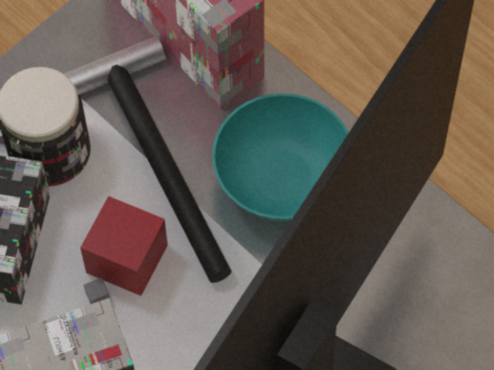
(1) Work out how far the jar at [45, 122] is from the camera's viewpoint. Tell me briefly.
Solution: Estimated at 5.5 ft.
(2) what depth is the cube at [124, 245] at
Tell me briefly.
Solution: Looks like 5.4 ft.
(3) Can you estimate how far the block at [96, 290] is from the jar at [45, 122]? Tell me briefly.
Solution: Looks like 0.6 ft.
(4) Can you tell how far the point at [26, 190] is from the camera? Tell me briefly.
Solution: 5.5 ft or so.
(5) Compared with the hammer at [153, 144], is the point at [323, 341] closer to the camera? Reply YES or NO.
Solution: YES.
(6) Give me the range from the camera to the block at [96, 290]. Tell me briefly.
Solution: 5.5 ft, roughly.
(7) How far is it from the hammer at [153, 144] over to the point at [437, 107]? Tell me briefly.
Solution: About 1.2 ft.
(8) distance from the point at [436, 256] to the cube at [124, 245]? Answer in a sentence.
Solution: They're about 1.0 ft apart.
